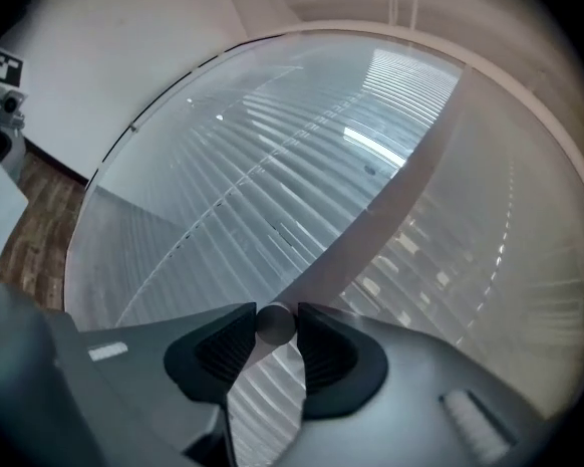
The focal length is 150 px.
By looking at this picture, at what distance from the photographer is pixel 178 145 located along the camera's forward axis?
0.915ft

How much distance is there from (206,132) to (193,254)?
0.276 metres

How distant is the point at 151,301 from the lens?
0.520 ft

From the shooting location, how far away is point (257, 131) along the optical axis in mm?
224

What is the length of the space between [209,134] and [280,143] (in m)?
0.187

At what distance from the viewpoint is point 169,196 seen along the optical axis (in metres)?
0.226

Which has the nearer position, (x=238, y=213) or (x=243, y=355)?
(x=243, y=355)

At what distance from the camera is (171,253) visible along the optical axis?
0.179 m

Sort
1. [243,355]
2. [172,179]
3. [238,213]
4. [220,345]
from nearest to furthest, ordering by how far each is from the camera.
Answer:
[220,345] → [243,355] → [238,213] → [172,179]

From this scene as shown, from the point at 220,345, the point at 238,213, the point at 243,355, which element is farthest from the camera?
the point at 238,213

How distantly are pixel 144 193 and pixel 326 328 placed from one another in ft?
1.399

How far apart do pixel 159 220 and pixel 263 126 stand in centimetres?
25.0

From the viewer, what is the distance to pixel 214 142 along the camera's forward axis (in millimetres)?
244

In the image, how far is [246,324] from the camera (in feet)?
0.278

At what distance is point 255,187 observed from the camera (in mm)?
181

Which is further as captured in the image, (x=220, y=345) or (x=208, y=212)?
(x=208, y=212)

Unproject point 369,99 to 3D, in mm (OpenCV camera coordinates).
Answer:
(139, -226, 196)

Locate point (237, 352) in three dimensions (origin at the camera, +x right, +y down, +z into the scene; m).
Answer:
(-0.031, 0.071, 0.074)

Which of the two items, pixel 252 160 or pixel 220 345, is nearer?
pixel 220 345

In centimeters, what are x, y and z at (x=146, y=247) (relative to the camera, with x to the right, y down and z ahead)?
(-25.7, 2.7, 20.0)

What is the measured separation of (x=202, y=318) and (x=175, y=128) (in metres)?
0.544

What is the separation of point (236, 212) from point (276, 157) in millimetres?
92

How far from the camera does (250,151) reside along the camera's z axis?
20.9cm
